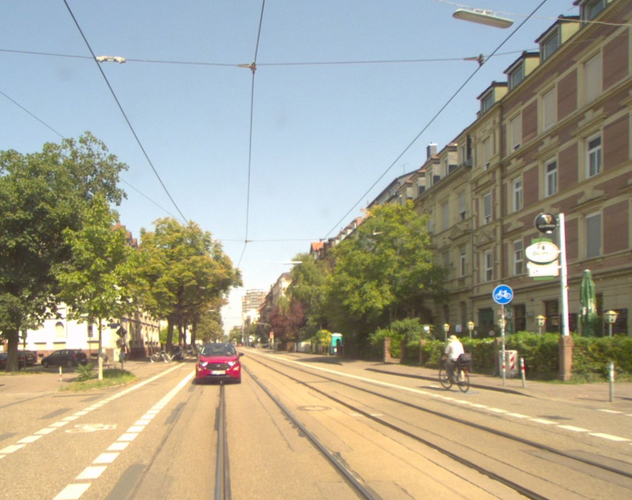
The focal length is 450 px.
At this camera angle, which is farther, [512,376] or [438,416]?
[512,376]

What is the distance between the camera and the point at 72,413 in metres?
9.50

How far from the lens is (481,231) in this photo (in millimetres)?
32884

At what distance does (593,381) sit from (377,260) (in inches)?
695

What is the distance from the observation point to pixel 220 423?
28.9 feet

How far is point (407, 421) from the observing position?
30.3 ft

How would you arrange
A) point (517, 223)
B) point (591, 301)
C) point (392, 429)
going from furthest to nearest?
point (517, 223), point (591, 301), point (392, 429)

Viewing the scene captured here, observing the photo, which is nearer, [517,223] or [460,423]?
[460,423]

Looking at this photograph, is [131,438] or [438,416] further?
[438,416]

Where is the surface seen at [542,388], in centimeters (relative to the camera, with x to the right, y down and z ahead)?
(692, 445, 1535)

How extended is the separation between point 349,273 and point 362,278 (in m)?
1.22

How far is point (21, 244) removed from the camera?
2007cm

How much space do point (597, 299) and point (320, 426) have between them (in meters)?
20.5

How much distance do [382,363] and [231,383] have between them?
1535 centimetres

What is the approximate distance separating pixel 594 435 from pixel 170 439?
7363 millimetres

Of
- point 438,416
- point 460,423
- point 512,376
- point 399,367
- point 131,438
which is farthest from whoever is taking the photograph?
point 399,367

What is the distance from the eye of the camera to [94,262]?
60.2 ft

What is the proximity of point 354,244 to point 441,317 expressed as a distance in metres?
9.18

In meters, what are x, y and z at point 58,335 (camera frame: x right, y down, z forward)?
(-22.62, 6.97, 35.19)

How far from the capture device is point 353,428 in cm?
842

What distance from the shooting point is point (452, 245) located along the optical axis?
36.8 m

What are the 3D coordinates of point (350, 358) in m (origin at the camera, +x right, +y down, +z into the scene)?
(2.83, 9.20, 38.72)

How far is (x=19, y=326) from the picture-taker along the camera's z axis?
66.0 ft
